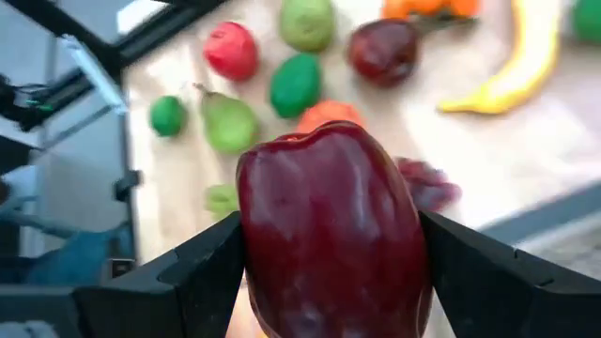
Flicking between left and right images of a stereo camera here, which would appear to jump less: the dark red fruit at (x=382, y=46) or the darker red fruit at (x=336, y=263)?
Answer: the dark red fruit
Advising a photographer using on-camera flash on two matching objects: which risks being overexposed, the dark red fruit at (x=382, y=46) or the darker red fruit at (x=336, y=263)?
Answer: the darker red fruit
